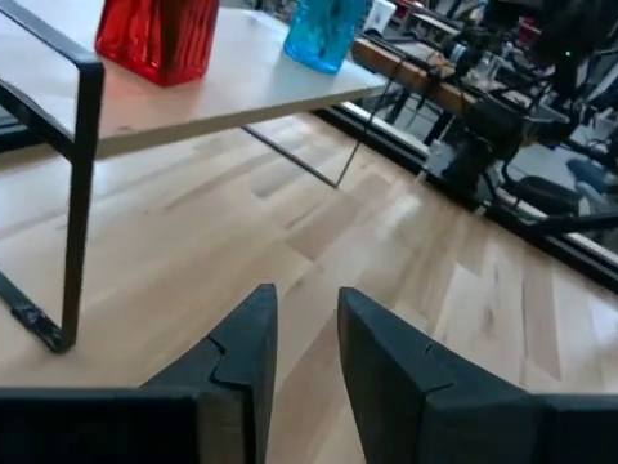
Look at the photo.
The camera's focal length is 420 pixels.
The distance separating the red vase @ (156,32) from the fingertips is 7.8 in.
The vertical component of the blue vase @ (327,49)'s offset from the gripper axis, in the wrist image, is 3.4 in up.
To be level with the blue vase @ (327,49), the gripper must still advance 13.7 in.
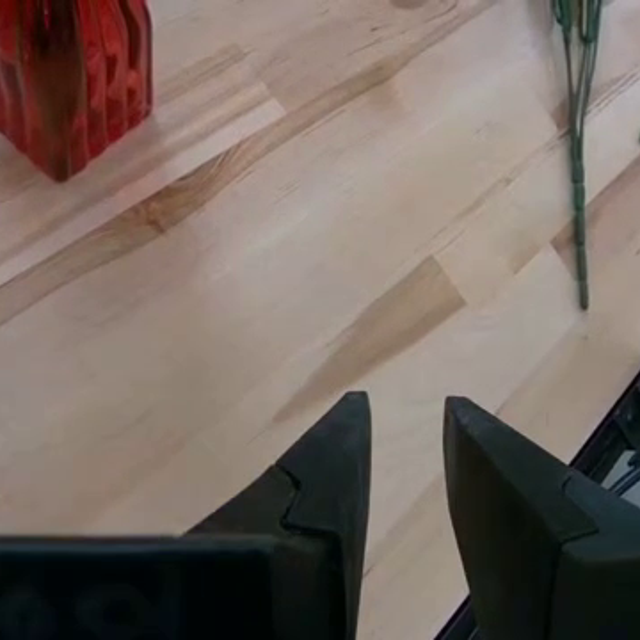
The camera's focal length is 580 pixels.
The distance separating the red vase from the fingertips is 6.3 in.
